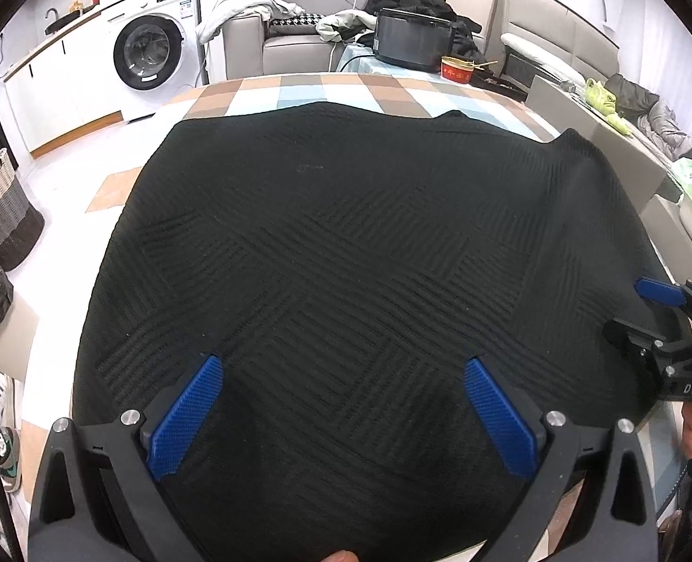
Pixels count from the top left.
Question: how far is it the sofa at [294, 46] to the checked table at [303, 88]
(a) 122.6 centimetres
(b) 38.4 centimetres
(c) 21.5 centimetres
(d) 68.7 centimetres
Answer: a

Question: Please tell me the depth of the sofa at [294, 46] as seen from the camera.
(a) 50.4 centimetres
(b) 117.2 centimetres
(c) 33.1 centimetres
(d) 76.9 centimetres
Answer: b

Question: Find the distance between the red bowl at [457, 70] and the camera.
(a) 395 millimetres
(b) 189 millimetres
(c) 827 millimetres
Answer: c

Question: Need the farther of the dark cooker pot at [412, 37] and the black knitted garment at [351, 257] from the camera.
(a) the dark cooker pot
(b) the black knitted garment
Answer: a

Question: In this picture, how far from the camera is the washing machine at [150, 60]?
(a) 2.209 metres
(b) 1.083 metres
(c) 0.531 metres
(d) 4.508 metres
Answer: b

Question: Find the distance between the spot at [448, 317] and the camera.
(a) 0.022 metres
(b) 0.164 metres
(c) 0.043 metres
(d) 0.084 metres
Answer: b

